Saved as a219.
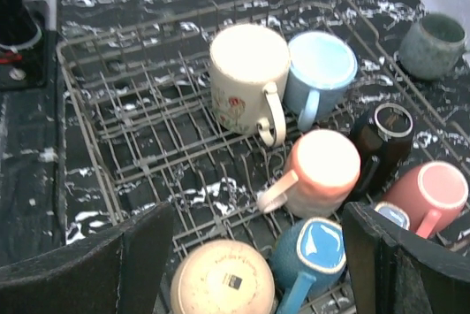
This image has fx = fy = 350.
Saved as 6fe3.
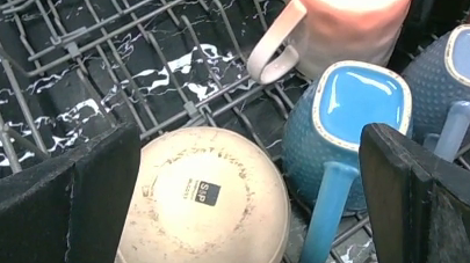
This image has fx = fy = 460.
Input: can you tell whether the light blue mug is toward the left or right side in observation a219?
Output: right
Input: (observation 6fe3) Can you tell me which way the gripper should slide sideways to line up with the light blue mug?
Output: right
